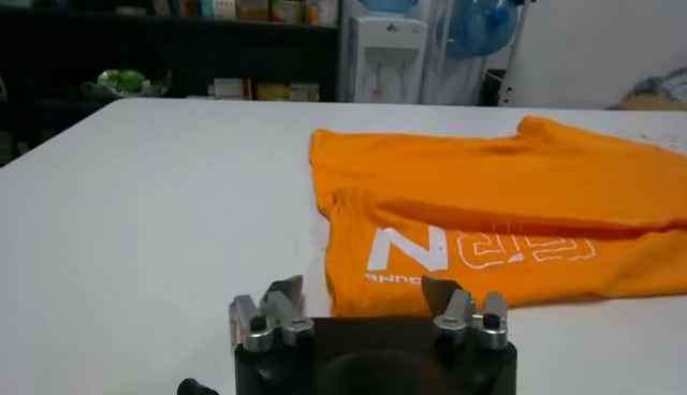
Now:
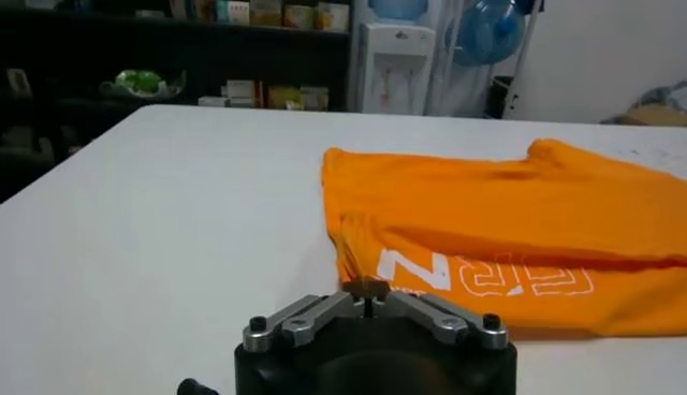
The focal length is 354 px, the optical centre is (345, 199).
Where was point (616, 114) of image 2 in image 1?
[610, 104]
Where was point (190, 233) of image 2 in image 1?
[161, 232]
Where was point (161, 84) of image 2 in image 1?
[145, 83]
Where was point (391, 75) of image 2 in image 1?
[383, 69]
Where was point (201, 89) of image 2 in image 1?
[187, 89]
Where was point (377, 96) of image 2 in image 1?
[369, 91]
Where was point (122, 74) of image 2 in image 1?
[104, 74]
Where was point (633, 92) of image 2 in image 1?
[626, 83]
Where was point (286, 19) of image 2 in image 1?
[273, 14]
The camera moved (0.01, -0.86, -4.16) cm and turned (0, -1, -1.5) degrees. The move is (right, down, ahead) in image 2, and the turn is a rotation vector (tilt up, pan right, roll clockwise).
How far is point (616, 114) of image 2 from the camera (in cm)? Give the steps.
Match in image 1: (610, 104)
Lens distortion: small
Without the rotation = (610, 104) rotated by (0, 1, 1.5) degrees = (622, 110)
Disparity in x = 622 - 616 = 6 px, too small to triangulate
Estimated depth: about 210.0 cm
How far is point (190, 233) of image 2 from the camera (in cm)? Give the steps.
Match in image 1: (161, 232)
Lens distortion: small
Without the rotation = (161, 232) rotated by (0, 1, 1.5) degrees = (168, 227)
Disparity in x = 168 - 190 = -22 px
Pixels from centre = 168 - 345 = -177 px
Depth = (focal length * move right - pixels from centre * move ahead) / disparity = (354 * 0.01 - (-177) * (-4.16)) / (-22) = (3.54 - 736.32) / (-22) = -732.78 / (-22) = 33.3 cm
